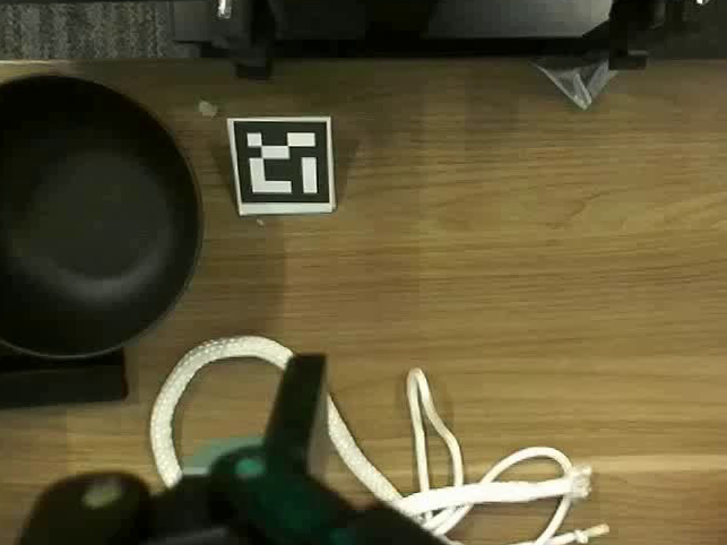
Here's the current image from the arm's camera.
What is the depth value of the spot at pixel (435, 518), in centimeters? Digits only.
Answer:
59.7
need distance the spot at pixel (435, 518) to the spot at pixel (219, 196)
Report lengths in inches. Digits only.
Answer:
10.9
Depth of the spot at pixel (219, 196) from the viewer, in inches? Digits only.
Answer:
22.7
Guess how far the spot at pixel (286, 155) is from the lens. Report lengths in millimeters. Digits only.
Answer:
551
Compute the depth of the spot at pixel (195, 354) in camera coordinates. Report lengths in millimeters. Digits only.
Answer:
585
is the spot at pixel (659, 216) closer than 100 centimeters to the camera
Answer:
yes
